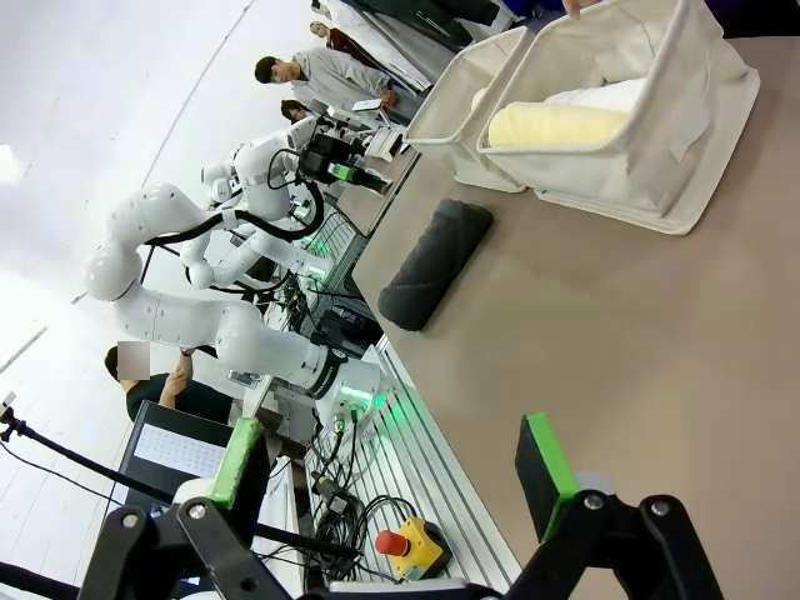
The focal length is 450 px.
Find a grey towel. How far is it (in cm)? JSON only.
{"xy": [436, 263], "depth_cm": 66.2}
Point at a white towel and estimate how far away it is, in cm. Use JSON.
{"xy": [603, 94], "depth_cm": 42.4}
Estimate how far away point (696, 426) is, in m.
0.27
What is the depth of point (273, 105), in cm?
472.6
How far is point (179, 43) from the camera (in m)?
4.04
